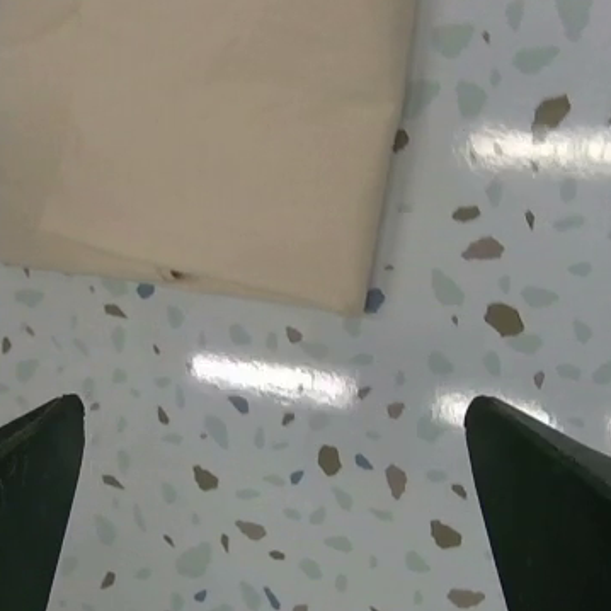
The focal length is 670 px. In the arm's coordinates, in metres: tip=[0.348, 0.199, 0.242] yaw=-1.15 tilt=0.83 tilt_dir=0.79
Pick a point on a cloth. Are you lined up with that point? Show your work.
Cloth: at (196, 70)
Spot straight below the gripper: (437, 320)
Error right in the picture ≈ -0.139 m
Error up in the picture ≈ 0.141 m
Picture right, in the arm's axes = (cos(yaw), sin(yaw)) = (cos(-1.15), sin(-1.15)) = (0.408, -0.913)
Picture up, in the arm's axes = (-sin(yaw), cos(yaw)) = (0.913, 0.408)
Move = error right × picture right + error up × picture up = -0.139 × (0.408, -0.913) + 0.141 × (0.913, 0.408) = (0.072, 0.184) m
Goal = tip + move = (0.348, 0.199) + (0.072, 0.184) = (0.420, 0.383) m
Distance to move = √(0.072² + 0.184²) = 0.198 m
Lined up (within 0.02 m)? 0.198 ≥ 0.02, so no
